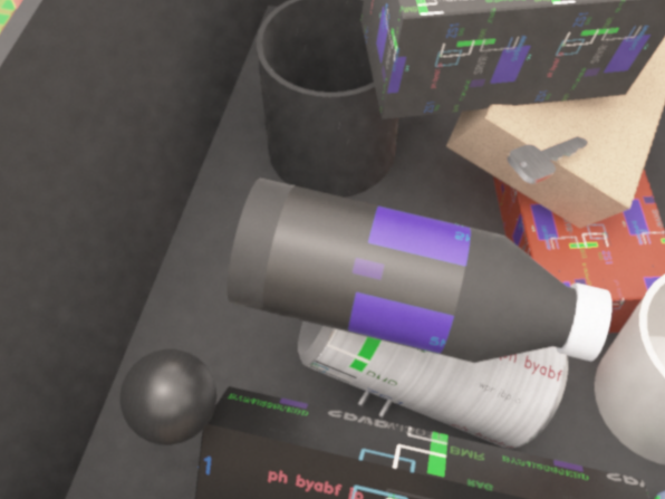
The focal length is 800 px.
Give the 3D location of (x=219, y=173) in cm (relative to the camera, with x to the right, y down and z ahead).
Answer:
(-7.5, -5.0, 52.9)

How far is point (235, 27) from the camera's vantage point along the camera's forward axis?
545mm

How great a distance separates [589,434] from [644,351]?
0.256 feet

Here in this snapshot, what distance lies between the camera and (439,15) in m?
0.33

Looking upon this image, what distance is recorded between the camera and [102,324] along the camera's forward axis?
0.42 m

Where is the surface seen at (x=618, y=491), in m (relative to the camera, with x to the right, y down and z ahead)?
(0.122, 0.103, 0.341)

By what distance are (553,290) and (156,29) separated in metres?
0.24

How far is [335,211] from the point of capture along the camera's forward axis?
0.32m

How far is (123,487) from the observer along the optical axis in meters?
0.42

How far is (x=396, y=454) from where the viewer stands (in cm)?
34.3

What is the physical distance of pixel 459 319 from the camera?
31.2 cm

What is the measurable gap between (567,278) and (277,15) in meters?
0.23

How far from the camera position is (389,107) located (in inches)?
15.29

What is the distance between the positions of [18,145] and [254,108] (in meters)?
0.27

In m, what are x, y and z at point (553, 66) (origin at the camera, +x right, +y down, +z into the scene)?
(0.105, -0.086, 0.378)

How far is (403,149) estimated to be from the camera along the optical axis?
0.54 meters
